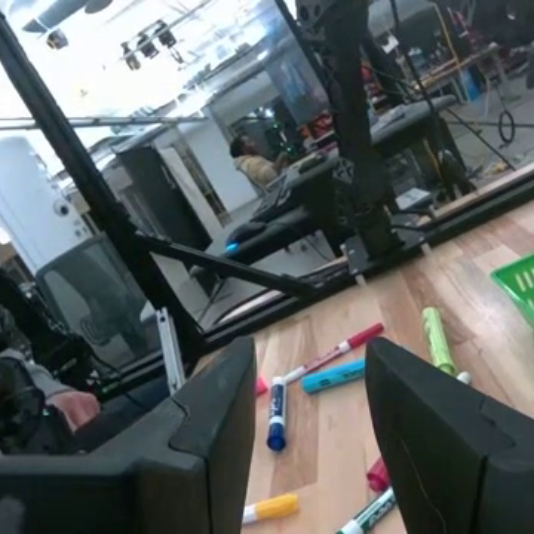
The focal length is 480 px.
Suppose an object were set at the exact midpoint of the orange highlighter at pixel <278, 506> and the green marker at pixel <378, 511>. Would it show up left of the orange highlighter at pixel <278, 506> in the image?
no
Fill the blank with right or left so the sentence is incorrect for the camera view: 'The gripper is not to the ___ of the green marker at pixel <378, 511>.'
left
